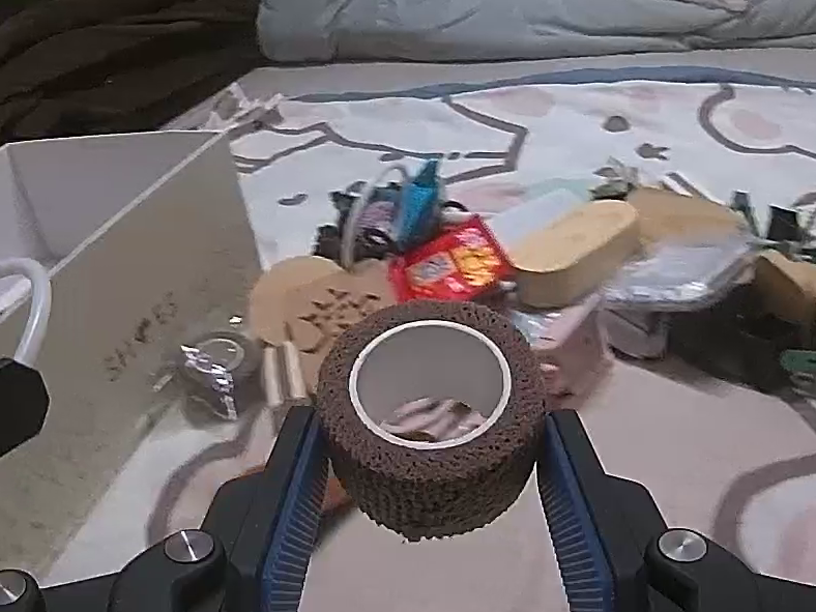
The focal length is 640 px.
The real width of the brown bandage roll @ (414, 352) is roughly 3.9 centimetres.
